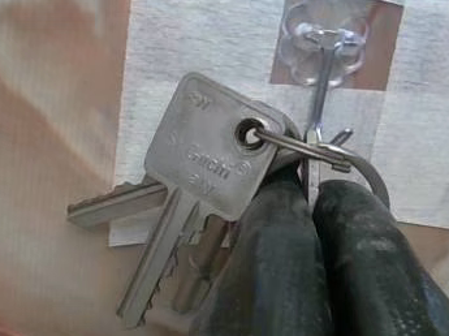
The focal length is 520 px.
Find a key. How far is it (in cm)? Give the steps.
Location: (204, 153)
Edge pixels: (129, 327), (238, 93)
Apparent span = √((238 − 129)² + (327 − 93)²) = 258 px
Real span ≈ 5.6 cm
Depth = focal length × real span ÷ apparent span = 520 × 5.6 ÷ 258 = 11.3 cm
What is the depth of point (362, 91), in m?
0.130
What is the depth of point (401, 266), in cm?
6.7
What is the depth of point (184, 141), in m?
0.104
